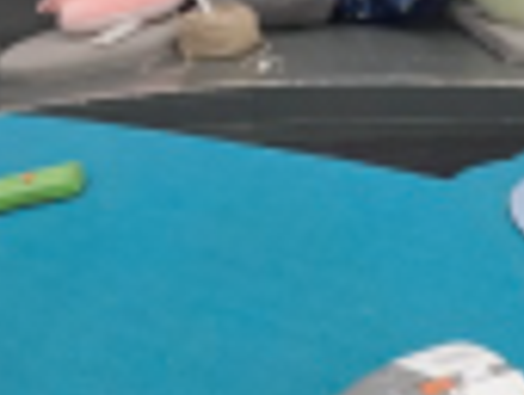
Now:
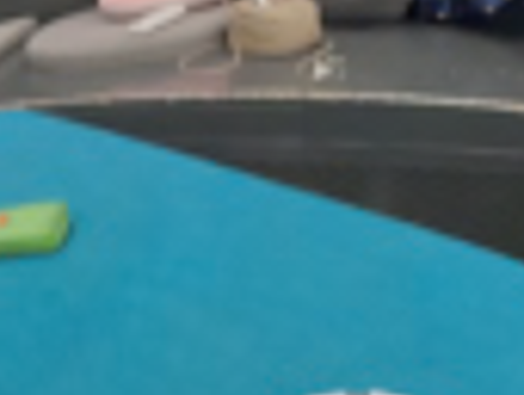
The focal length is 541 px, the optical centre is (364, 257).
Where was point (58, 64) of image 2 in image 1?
[30, 76]
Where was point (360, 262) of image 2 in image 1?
[316, 181]
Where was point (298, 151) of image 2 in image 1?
[251, 131]
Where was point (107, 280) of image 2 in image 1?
[126, 208]
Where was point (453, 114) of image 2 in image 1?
[377, 90]
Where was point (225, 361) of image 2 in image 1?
[228, 241]
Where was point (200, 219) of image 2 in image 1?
[189, 167]
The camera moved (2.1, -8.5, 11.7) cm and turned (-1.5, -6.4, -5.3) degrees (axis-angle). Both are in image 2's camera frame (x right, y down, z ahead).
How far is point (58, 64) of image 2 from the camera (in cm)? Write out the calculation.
Match in image 1: (30, 76)
Lens distortion: too large to triangulate
Depth ≈ 73.3 cm
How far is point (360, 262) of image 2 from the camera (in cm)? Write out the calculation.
Match in image 1: (316, 181)
Lens distortion: small
With the camera's turn undone = (316, 181) rotated by (1.5, 6.4, 5.3) degrees = (384, 165)
Shift in y = 165 - 262 = -97 px
Pixels from centre = 165 - 257 = -92 px
Depth = (focal length * move down - pixels from centre * move ahead) / shift = (541 * (-8.5) - (-92) * 11.7) / (-97) = (-4598.5 - (-1076.4)) / (-97) = -3522.1 / (-97) = 36.3 cm
